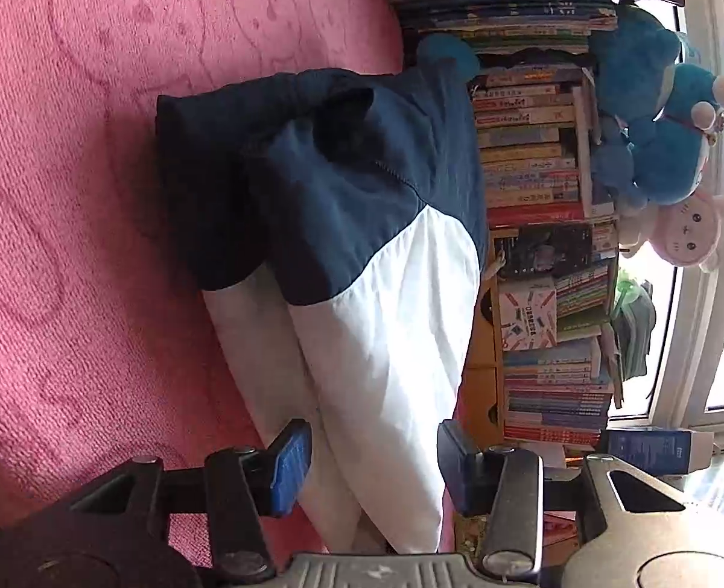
**Question:** How far is the point at (638, 306) from me, looking through this camera? No need to be exact. Say it as you would aloud.
**Answer:** Seventy-two centimetres

**Question:** I need the actual distance from the point at (627, 31) to the point at (394, 65), not the on-screen one. No need to be exact. Say it as you would aloud.
**Answer:** Thirty-one centimetres

**Question:** From the camera's viewpoint, is the point at (26, 172) closer in than the point at (215, 253)?
**Answer:** Yes

**Question:** I'd like the distance from the camera to the point at (394, 65). No need to be exact. Say it as you would aloud.
**Answer:** Forty-seven centimetres

